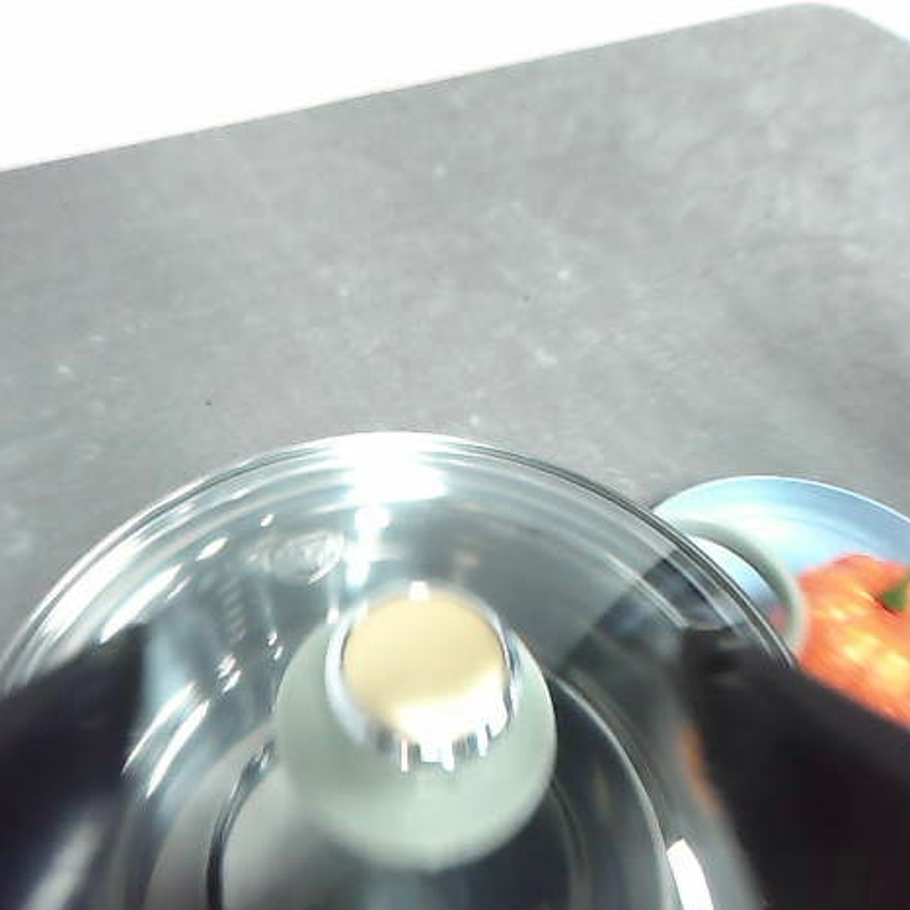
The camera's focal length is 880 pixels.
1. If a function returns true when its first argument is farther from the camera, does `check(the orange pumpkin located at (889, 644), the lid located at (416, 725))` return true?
Yes.
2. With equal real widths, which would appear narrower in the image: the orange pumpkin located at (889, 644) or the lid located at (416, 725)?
The orange pumpkin.
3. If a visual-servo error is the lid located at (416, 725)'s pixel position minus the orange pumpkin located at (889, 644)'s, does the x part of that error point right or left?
Left.
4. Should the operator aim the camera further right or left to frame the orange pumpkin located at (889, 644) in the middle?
Right.
